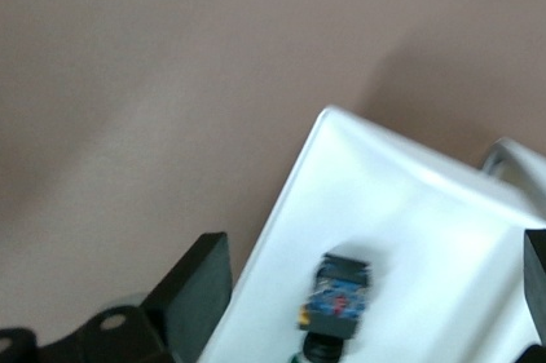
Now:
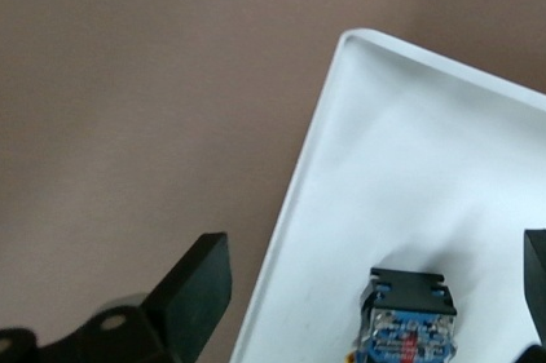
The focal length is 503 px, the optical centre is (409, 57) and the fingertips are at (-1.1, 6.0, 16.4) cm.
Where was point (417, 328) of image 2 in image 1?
[347, 291]
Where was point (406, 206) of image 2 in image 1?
[351, 218]
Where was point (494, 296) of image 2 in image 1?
[402, 278]
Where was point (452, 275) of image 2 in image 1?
[374, 263]
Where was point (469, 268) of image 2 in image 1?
[386, 260]
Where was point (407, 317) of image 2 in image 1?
[342, 284]
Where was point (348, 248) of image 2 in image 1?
[311, 239]
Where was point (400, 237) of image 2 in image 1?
[345, 236]
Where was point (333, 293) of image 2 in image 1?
[298, 266]
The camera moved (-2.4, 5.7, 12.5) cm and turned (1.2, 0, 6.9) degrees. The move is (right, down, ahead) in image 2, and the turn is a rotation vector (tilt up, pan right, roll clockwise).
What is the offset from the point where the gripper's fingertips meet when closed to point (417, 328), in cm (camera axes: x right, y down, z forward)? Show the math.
In image 1: (347, 291)
Lens distortion: small
Corrected for the turn = (347, 291) rotated by (-1.2, 0, -6.9) degrees = (376, 310)
Disparity in x = 376 − 417 = -41 px
Pixels from centre = 376 − 409 = -33 px
Depth = (focal length × move right − pixels from centre × move ahead) / disparity = (503 × (-2.4) − (-33) × 12.5) / (-41) = (-1207.2 − (-412.5)) / (-41) = -794.7 / (-41) = 19.4 cm
Right of the camera = (x − centre x) × depth / focal length = (417 − 409) × 19.4 / 503 = 0.3 cm
Down from the camera = (y − centre y) × depth / focal length = (328 − 57) × 19.4 / 503 = 10.5 cm
Offset = (right, down, depth) − fingertips = (0.3, 10.5, 19.4) − (-1.1, 6.0, 16.4) = (1.4, 4.5, 3.0) cm
Between the fingers? no
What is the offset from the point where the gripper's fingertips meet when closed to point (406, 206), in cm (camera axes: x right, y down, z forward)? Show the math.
In image 1: (351, 218)
Lens distortion: small
Corrected for the turn = (351, 218) rotated by (-1.2, 0, -6.9) degrees = (371, 236)
Disparity in x = 371 − 406 = -35 px
Pixels from centre = 371 − 409 = -38 px
Depth = (focal length × move right − pixels from centre × move ahead) / disparity = (503 × (-2.4) − (-38) × 12.5) / (-35) = (-1207.2 − (-475)) / (-35) = -732.2 / (-35) = 20.9 cm
Right of the camera = (x − centre x) × depth / focal length = (406 − 409) × 20.9 / 503 = -0.1 cm
Down from the camera = (y − centre y) × depth / focal length = (206 − 57) × 20.9 / 503 = 6.2 cm
Offset = (right, down, depth) − fingertips = (-0.1, 6.2, 20.9) − (-1.1, 6.0, 16.4) = (1.0, 0.2, 4.5) cm
Between the fingers? no
